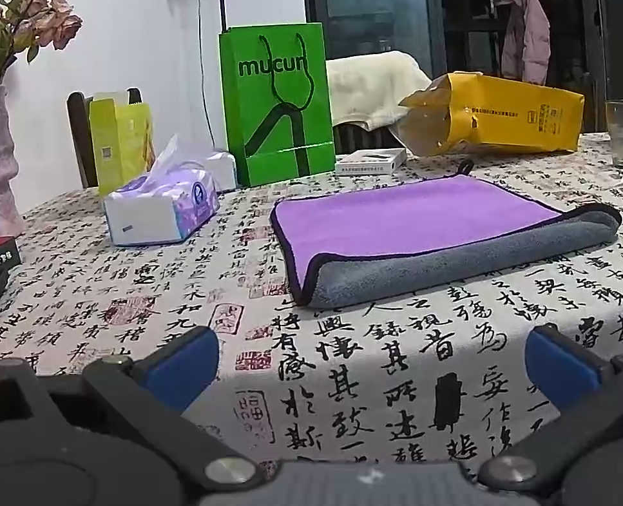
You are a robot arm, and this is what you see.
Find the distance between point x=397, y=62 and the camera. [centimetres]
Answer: 164.0 centimetres
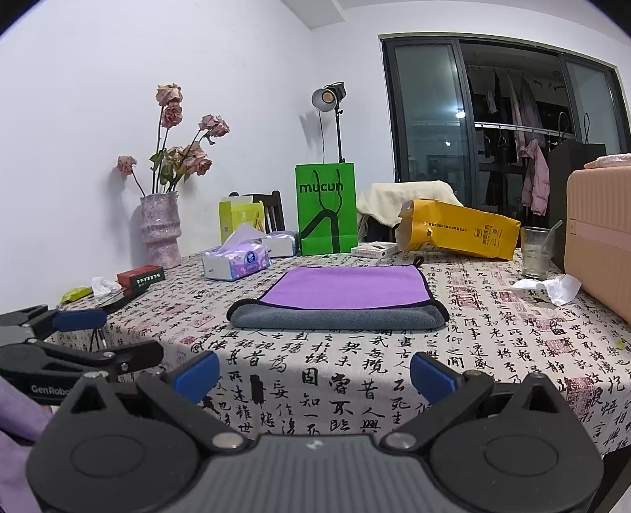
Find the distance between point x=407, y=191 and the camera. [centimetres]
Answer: 163.1 centimetres
